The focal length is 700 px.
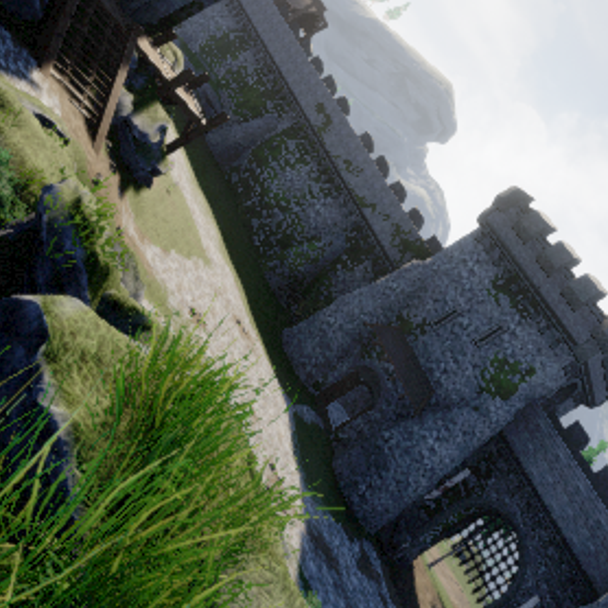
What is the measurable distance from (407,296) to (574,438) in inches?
521

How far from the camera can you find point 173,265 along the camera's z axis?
31767mm

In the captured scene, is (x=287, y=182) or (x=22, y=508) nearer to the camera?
(x=22, y=508)

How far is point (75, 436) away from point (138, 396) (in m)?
0.72

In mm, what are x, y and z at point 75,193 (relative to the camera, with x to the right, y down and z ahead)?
(-4309, -2262, 14557)

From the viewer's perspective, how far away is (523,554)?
3740cm

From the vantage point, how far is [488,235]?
135ft

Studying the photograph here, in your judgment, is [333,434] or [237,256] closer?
[333,434]

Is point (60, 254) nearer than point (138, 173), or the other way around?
point (60, 254)

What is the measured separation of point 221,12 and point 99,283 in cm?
5649

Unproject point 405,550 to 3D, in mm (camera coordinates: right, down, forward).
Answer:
(5937, 13194, 41171)

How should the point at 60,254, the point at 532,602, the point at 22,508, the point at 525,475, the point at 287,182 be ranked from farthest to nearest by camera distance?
the point at 287,182
the point at 525,475
the point at 532,602
the point at 60,254
the point at 22,508

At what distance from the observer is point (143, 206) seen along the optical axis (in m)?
31.7

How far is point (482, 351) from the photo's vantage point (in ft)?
128

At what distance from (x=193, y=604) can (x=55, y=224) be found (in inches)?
445

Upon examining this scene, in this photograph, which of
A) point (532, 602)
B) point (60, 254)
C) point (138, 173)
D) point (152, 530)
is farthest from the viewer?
point (532, 602)

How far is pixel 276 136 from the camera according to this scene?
5540cm

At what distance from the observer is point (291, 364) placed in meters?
42.3

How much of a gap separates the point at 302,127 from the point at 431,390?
83.0 ft

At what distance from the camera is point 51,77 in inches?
934

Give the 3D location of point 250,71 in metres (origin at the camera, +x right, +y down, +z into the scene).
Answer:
(-4.54, -20.07, 59.52)

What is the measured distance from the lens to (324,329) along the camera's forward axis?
42296 mm

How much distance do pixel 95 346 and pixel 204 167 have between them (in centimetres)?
4691
